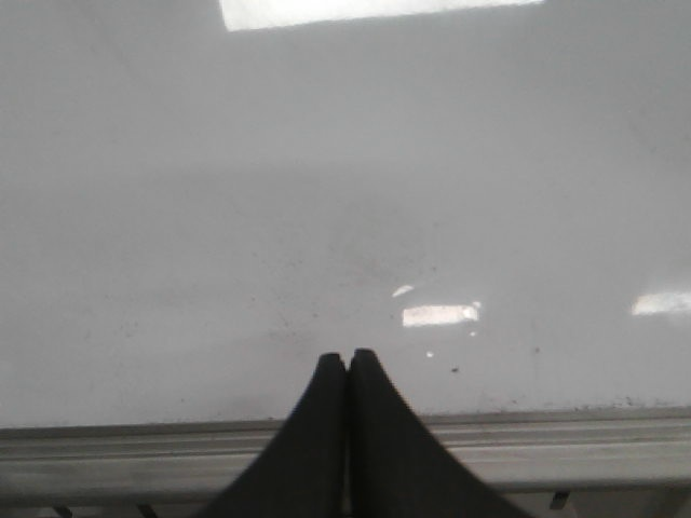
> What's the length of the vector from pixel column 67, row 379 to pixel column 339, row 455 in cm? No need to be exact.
12
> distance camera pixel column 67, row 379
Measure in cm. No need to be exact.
16
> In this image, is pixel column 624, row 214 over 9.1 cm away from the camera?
yes
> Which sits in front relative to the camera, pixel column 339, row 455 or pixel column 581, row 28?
pixel column 339, row 455
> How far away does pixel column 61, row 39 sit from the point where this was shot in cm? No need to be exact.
16
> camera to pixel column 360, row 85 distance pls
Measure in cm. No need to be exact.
16
